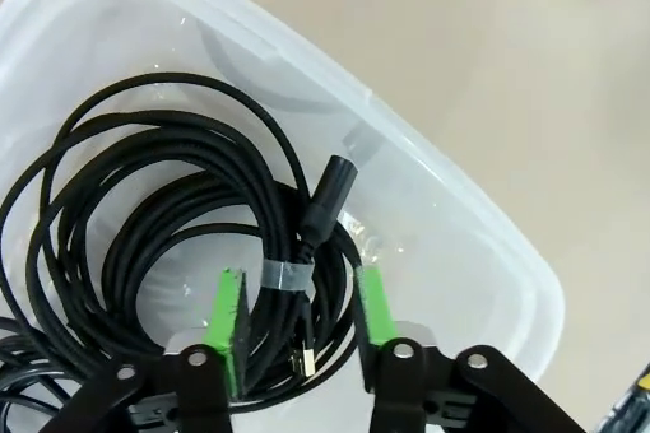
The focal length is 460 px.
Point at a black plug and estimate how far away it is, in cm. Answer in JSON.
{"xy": [329, 191], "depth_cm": 18.2}
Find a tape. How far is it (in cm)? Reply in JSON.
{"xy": [287, 275], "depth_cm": 17.9}
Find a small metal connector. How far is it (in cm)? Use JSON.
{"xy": [306, 355], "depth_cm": 20.5}
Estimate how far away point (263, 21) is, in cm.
10.4
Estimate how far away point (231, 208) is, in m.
0.214
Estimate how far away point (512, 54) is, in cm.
24.2
